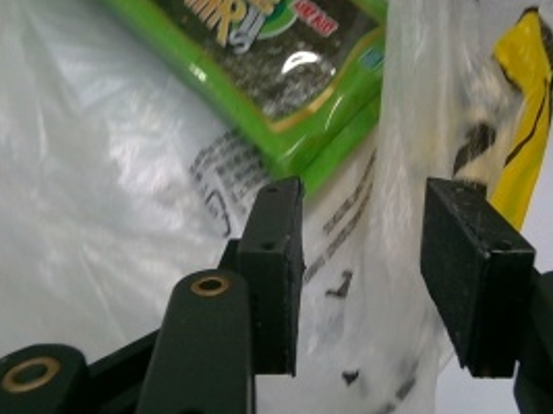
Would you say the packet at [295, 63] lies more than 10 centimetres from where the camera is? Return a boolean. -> true
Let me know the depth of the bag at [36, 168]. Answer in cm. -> Close to 15 centimetres.
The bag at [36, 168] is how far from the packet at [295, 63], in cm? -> Somewhere around 10 centimetres.
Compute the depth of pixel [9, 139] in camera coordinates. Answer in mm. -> Estimated at 152 millimetres.
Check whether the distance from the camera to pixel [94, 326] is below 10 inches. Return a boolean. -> true
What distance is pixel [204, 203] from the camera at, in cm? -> Around 16 centimetres.
